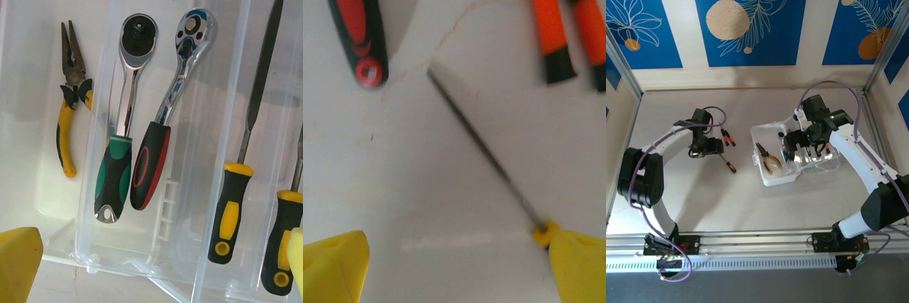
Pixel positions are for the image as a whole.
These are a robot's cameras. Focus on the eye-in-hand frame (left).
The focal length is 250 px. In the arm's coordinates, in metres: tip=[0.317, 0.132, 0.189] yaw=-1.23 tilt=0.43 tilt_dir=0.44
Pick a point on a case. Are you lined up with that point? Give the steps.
Case: pixel (30, 202)
Spot straight below the gripper: (171, 176)
Gap right in the image ≈ -0.157 m
Gap up in the image ≈ -0.031 m
Image right, in the arm's axes = (cos(yaw), sin(yaw)) = (cos(-1.23), sin(-1.23)) = (0.334, -0.942)
Image up, in the arm's axes = (-sin(yaw), cos(yaw)) = (0.942, 0.334)
Move = gap right * image right + gap up * image up = -0.157 * (0.334, -0.942) + (-0.031) * (0.942, 0.334) = (-0.082, 0.138) m
Goal = tip + move = (0.317, 0.132) + (-0.082, 0.138) = (0.235, 0.270) m
Length of the move = sqrt((-0.082)^2 + 0.138^2) = 0.161 m
Lined up (within 0.02 m)? 0.161 >= 0.02, so no
